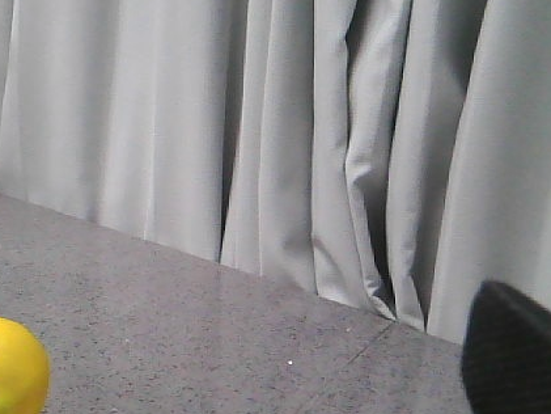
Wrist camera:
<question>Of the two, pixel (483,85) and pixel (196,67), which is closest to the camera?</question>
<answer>pixel (483,85)</answer>
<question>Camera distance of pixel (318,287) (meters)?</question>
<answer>0.658</answer>
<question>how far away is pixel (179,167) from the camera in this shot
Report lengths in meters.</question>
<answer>0.712</answer>
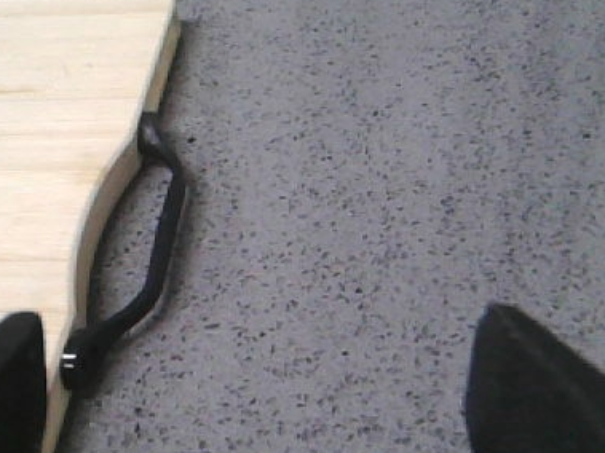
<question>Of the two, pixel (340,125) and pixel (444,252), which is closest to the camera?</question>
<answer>pixel (444,252)</answer>
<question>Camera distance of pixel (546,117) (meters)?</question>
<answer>0.299</answer>
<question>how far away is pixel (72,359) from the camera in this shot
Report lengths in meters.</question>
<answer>0.223</answer>
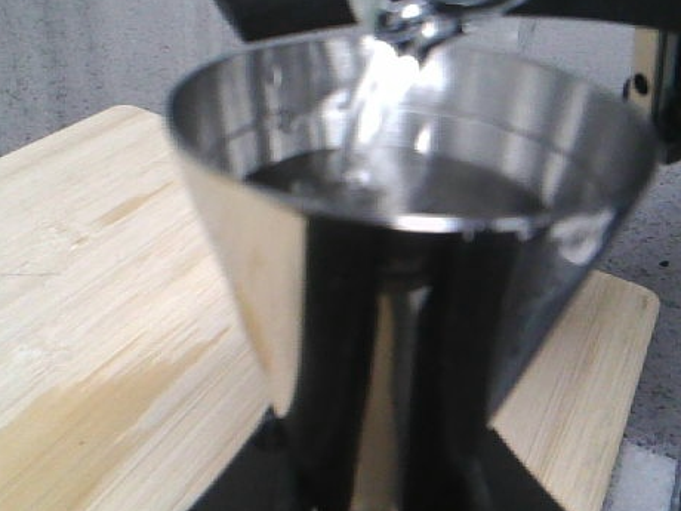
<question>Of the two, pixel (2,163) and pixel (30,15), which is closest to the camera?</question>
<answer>pixel (2,163)</answer>
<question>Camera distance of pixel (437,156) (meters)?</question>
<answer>0.100</answer>
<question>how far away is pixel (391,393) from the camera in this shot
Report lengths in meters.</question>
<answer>0.068</answer>
